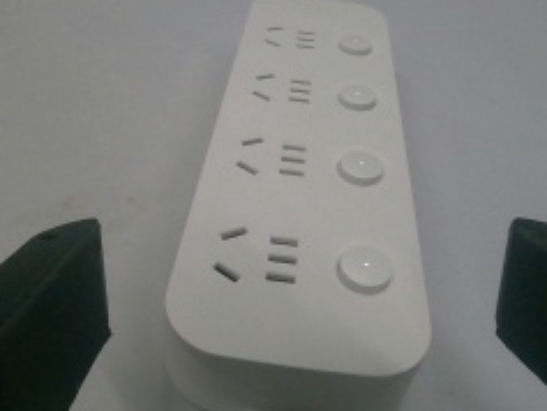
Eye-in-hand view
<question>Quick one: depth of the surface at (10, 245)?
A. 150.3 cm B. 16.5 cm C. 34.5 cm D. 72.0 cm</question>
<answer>B.</answer>
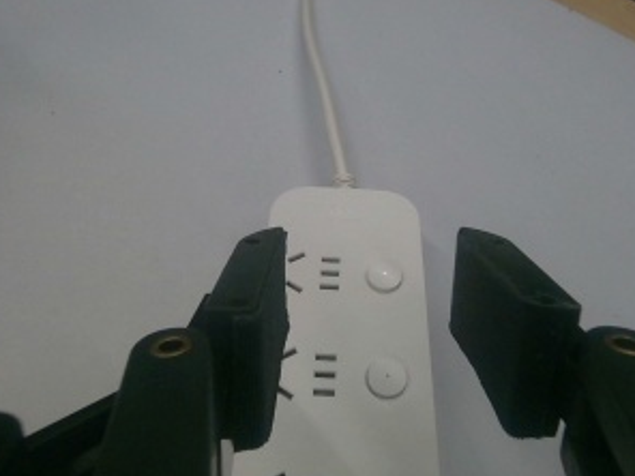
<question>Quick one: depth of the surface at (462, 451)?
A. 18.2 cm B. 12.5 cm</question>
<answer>A.</answer>
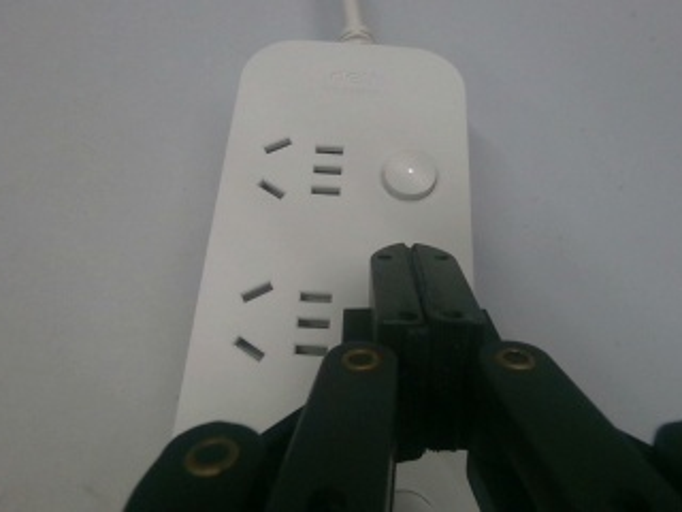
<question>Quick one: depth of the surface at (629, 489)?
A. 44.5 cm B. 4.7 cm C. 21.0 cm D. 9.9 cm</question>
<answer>B.</answer>
